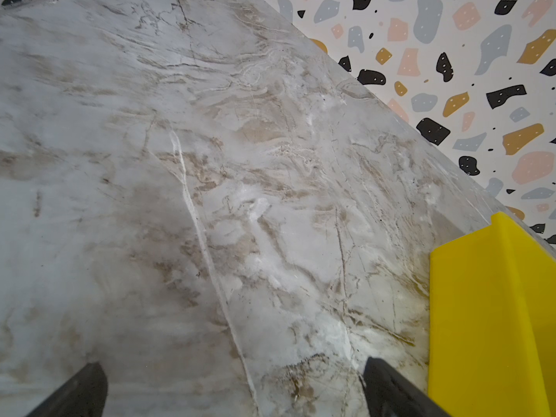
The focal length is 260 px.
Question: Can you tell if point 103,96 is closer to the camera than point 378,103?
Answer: Yes.

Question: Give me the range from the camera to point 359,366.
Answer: Approximately 21.3 centimetres.

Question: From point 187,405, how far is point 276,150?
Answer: Approximately 22.6 centimetres.

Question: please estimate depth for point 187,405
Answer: Approximately 13.5 centimetres.

